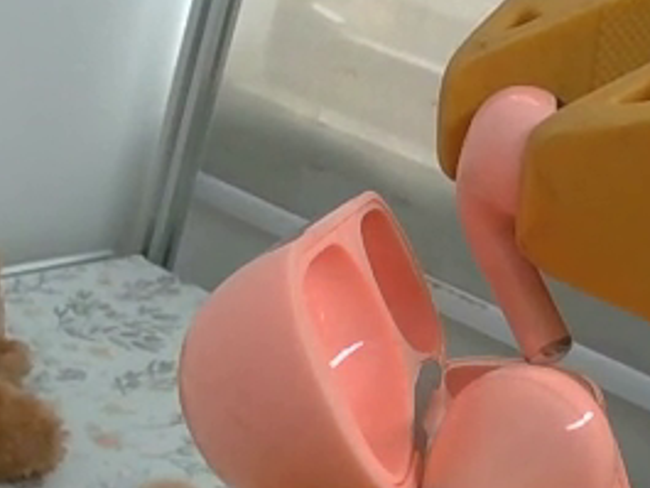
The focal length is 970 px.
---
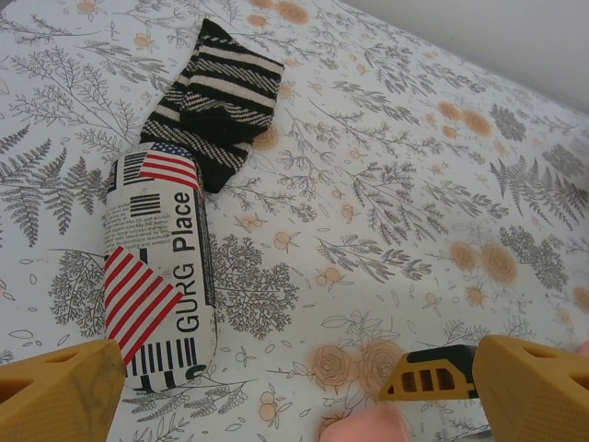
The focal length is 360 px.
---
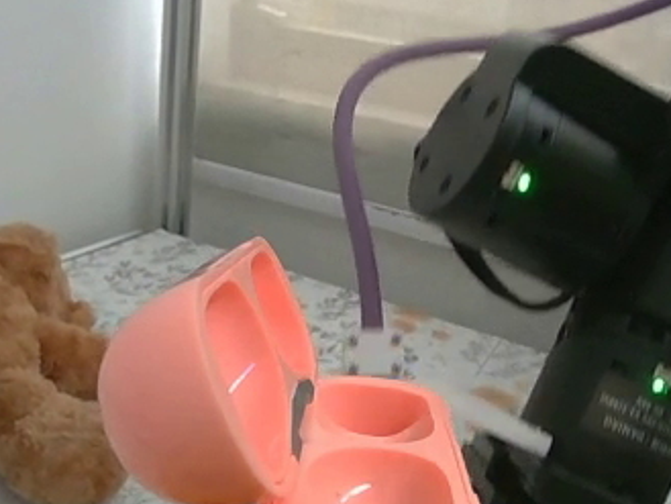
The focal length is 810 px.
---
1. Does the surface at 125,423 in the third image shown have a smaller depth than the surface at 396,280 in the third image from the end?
Yes
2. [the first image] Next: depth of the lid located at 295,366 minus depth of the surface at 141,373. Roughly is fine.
-25 inches
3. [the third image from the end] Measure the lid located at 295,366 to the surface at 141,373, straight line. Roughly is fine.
26 inches
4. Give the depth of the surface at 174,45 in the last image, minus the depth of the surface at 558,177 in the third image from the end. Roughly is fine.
32 inches
